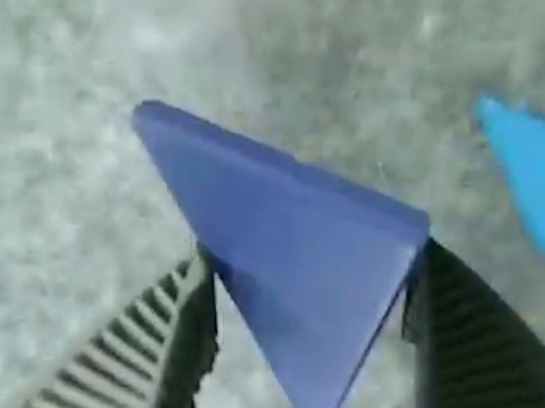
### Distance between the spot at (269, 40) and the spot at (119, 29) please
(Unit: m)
approximately 0.027 m

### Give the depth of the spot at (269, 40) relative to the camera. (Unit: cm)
approximately 12.9 cm

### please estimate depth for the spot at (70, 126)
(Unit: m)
approximately 0.135 m

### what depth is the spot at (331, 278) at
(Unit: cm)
approximately 10.9 cm

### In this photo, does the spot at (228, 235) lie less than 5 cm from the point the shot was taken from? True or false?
false

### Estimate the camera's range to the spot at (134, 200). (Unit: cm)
approximately 14.0 cm

